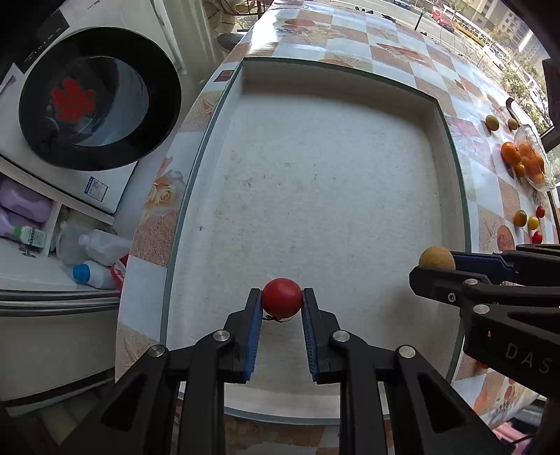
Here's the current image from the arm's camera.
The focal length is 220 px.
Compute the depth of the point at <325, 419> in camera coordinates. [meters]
about 0.101 meters
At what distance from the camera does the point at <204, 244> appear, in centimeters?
about 15.3 centimeters
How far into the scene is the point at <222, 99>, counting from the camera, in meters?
about 0.144 meters
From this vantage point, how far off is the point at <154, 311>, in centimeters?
about 14.6 centimeters
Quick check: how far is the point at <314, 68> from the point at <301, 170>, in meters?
about 0.114 meters
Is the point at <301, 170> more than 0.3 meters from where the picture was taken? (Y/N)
N
